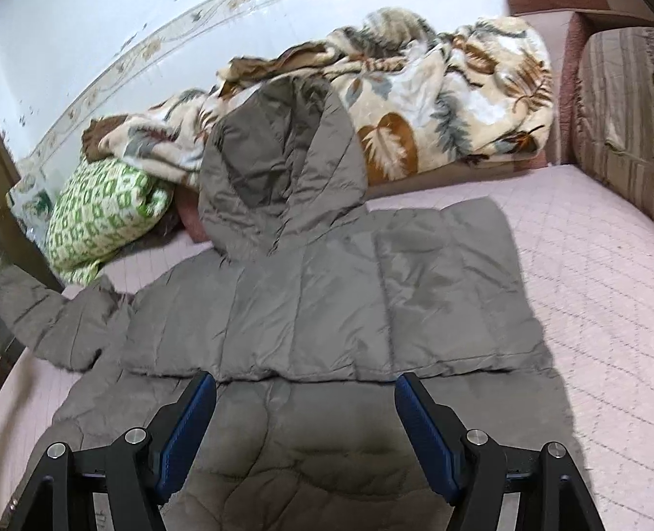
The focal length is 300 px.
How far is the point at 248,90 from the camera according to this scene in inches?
21.45

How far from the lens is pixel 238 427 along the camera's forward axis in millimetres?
186

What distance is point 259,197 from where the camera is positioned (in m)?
0.480

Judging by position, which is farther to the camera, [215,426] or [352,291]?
[352,291]

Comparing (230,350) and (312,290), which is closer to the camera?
(230,350)

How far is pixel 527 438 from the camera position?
4.70 inches

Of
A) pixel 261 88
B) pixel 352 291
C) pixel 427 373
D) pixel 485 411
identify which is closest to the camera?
pixel 485 411

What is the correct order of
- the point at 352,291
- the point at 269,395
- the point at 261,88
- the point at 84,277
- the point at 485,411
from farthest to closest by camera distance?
1. the point at 84,277
2. the point at 261,88
3. the point at 352,291
4. the point at 269,395
5. the point at 485,411

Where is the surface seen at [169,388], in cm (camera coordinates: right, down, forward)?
(-14.6, 11.2, 23.4)

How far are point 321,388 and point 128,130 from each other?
0.651 metres

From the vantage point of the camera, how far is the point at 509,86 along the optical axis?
402 mm

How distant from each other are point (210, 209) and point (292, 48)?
41.3cm

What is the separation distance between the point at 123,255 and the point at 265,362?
64.9 centimetres

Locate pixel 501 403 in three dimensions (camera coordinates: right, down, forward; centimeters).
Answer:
(10.7, 7.9, 14.4)

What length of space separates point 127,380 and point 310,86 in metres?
0.459

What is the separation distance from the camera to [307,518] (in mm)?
121

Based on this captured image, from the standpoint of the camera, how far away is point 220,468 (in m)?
0.158

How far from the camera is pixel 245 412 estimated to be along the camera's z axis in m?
0.197

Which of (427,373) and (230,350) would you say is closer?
(427,373)

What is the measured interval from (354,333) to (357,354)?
0.057 ft

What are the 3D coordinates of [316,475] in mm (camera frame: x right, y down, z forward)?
(-4, 121, 143)

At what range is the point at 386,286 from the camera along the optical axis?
0.236 m

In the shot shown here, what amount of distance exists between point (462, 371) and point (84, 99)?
1238mm
